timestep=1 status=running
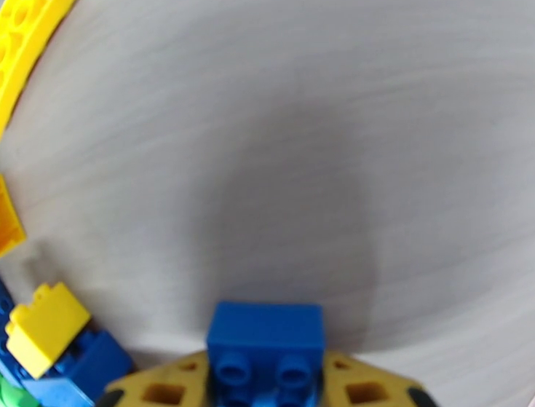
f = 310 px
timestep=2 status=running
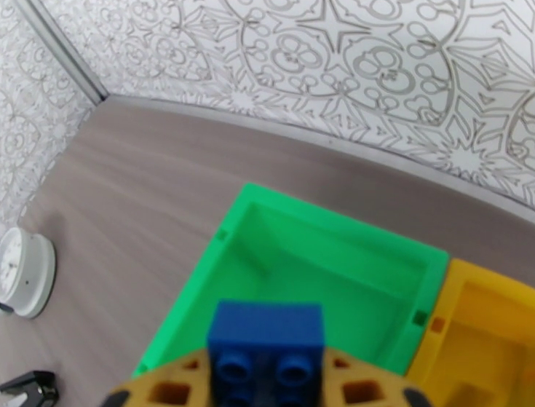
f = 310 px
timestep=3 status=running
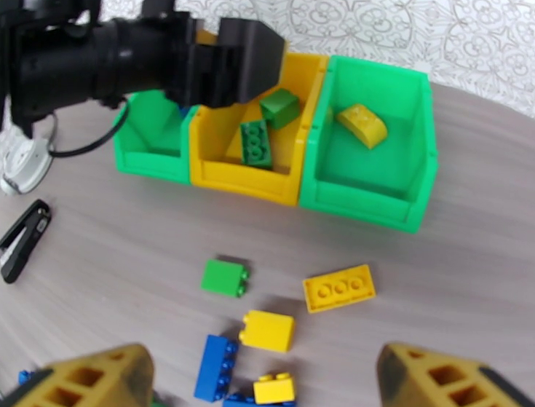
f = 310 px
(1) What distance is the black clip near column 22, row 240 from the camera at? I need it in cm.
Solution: 35.0
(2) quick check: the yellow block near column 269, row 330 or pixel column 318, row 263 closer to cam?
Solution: yellow block near column 269, row 330
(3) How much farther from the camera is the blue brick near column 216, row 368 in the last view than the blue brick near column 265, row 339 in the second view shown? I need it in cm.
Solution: 16.4
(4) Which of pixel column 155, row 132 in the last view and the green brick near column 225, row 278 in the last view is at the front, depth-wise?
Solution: green brick near column 225, row 278 in the last view
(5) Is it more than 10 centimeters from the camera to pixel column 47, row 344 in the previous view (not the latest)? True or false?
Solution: True
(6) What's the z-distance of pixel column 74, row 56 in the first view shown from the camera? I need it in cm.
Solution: 7.1
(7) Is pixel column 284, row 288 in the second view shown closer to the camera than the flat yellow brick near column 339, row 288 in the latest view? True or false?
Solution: True
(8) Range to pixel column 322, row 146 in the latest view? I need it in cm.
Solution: 30.1
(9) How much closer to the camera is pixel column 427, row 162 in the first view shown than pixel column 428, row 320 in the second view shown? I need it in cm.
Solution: 4.3
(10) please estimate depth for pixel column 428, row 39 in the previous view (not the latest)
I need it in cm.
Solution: 15.7
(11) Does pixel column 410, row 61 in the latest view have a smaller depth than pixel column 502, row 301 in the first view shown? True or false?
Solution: False
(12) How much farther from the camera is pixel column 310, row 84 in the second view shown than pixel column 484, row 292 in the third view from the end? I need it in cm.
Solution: 17.8
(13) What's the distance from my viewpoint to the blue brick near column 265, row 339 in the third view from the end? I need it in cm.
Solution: 7.3
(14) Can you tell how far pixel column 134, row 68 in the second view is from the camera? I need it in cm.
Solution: 38.1
